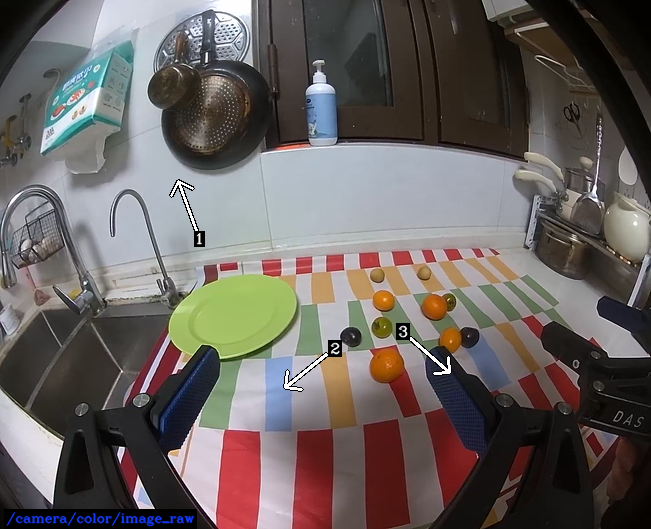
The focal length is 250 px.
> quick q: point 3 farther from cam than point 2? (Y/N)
N
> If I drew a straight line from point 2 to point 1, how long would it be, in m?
0.448 metres
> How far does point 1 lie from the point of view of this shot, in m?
0.432 metres
